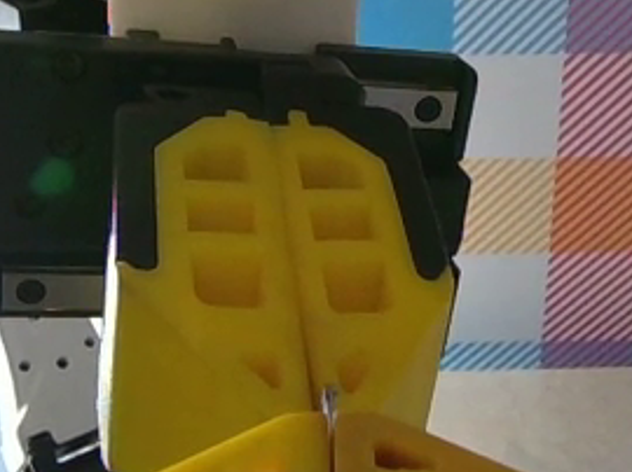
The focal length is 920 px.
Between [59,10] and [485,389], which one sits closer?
[59,10]

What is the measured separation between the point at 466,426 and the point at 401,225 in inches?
23.02

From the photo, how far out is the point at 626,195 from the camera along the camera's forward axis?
2.488ft

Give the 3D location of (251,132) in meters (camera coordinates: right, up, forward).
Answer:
(-0.011, 0.018, 0.154)

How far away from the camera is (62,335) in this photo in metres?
0.469

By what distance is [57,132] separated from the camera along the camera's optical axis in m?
0.172

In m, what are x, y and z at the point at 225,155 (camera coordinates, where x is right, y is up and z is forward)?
(-0.015, 0.013, 0.149)

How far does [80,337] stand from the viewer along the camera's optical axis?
0.471 metres

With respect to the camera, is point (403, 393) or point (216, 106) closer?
point (403, 393)

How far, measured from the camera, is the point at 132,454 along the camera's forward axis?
131 mm

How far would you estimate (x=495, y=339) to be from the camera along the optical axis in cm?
82.5

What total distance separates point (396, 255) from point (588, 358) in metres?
0.737

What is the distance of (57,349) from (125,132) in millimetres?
342

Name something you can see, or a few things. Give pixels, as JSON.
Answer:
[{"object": "metal glint", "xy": [328, 407]}]

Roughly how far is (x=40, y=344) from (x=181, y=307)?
36.3 centimetres

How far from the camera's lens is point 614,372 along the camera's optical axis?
0.760m

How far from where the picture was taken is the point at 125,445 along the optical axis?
0.430 feet

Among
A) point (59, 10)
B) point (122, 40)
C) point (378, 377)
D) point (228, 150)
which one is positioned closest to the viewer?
point (378, 377)
